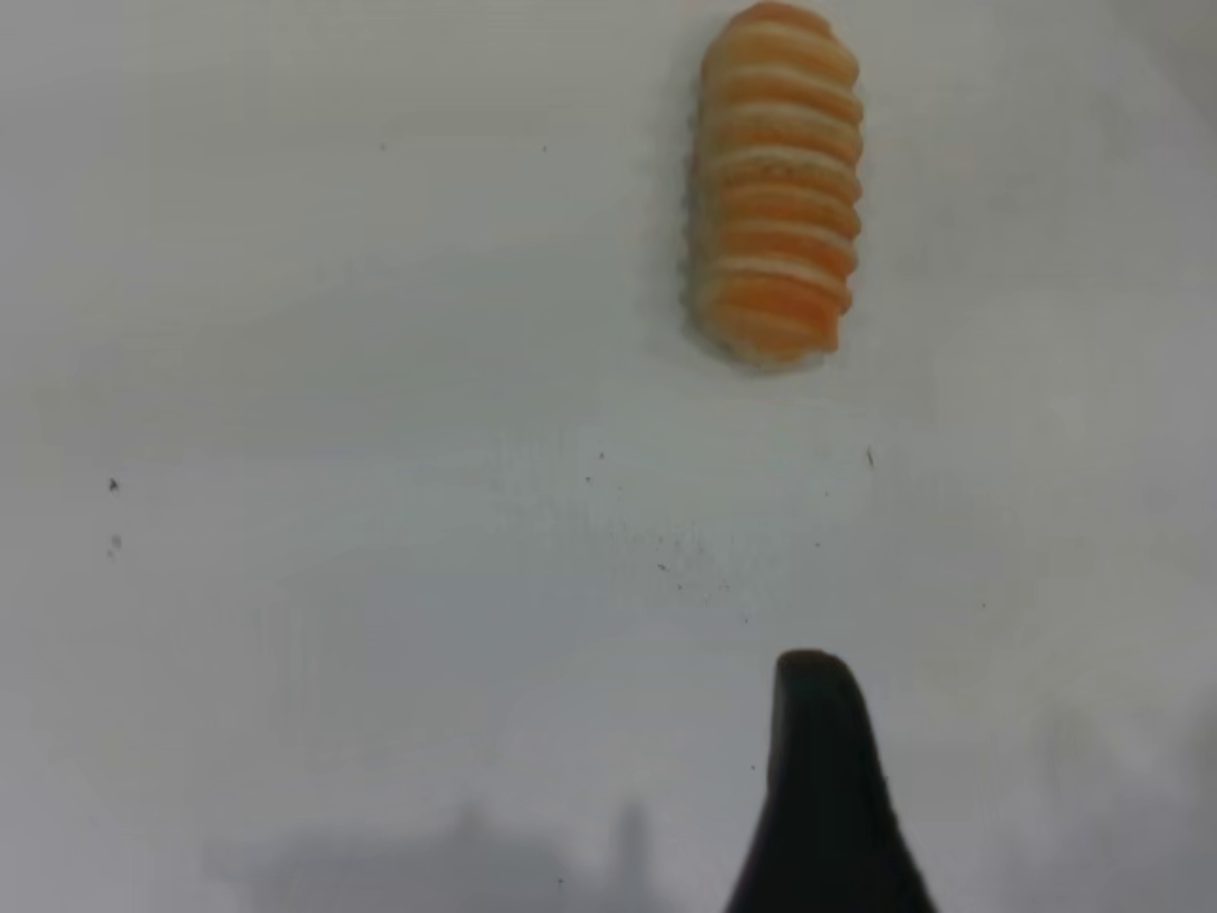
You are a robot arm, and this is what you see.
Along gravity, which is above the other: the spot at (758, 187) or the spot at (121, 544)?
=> spot at (758, 187)
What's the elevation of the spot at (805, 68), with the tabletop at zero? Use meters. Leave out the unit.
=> 0.037
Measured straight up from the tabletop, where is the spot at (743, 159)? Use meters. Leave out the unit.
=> 0.036
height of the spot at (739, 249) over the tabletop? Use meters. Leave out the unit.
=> 0.036
